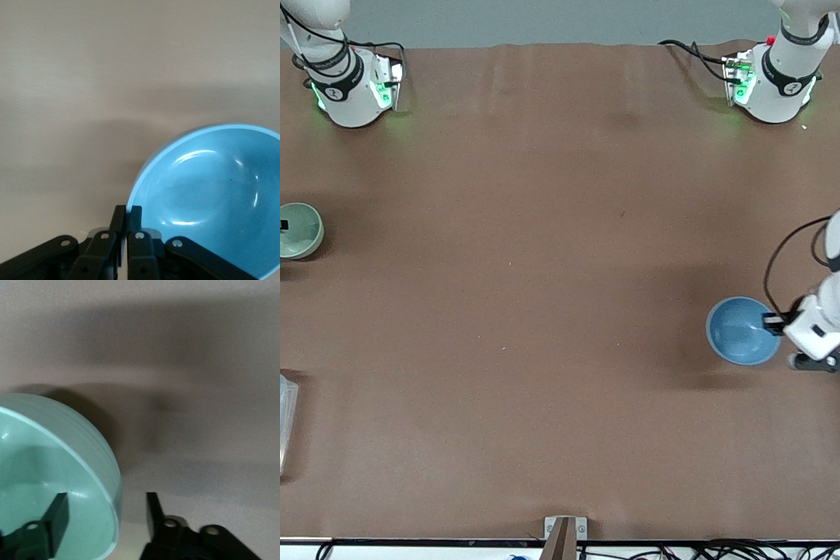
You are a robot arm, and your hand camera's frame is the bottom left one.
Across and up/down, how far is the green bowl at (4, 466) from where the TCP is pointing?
Left by 9.0 centimetres, up by 1.7 centimetres
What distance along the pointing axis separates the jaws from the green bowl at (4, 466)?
3.2 centimetres
